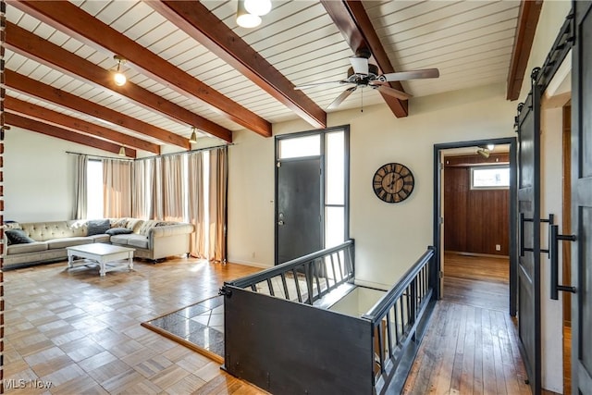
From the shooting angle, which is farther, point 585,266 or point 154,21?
point 154,21

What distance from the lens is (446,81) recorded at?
3553 millimetres

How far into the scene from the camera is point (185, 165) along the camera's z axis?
6.84 m

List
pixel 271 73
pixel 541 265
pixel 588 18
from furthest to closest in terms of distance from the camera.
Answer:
pixel 271 73
pixel 541 265
pixel 588 18

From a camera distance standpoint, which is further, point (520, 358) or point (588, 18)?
point (520, 358)

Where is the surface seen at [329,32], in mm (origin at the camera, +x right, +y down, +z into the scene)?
(316, -1540, 2721)

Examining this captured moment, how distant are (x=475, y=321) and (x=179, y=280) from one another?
13.9 ft

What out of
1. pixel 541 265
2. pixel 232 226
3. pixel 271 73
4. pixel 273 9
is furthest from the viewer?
pixel 232 226

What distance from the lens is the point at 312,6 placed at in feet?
7.91

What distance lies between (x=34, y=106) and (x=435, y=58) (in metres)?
6.52

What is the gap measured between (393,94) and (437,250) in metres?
2.17

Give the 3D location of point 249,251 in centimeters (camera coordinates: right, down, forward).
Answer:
(-94, 108, 587)

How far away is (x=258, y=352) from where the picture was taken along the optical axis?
209 cm

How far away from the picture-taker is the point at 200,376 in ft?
7.38

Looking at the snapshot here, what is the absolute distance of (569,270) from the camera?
2752 mm

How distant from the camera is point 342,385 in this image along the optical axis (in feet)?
5.57

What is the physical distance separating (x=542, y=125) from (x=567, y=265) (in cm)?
152

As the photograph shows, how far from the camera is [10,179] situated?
6.18 metres

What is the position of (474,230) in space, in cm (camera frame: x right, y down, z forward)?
(401, 75, 652)

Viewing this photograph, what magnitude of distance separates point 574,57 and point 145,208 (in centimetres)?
834

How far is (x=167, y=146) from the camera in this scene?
7.32 metres

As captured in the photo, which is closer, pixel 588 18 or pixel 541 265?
pixel 588 18

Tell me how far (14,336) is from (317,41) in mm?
4116
